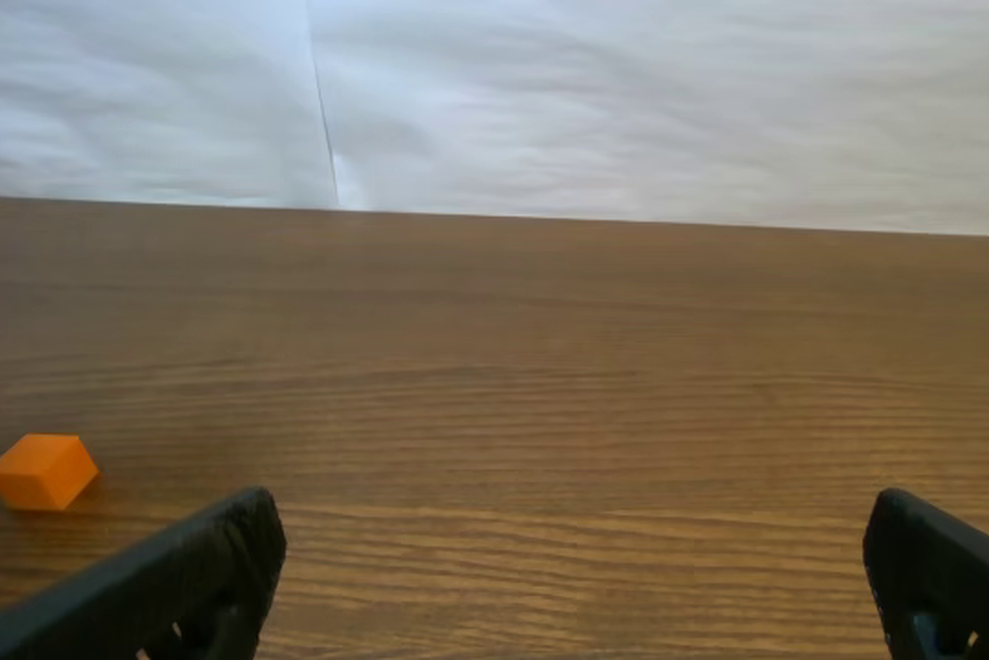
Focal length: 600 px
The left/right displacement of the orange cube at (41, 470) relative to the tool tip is 26.4 cm to the left.
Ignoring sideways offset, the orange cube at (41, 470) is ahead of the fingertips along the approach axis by 11.6 cm.
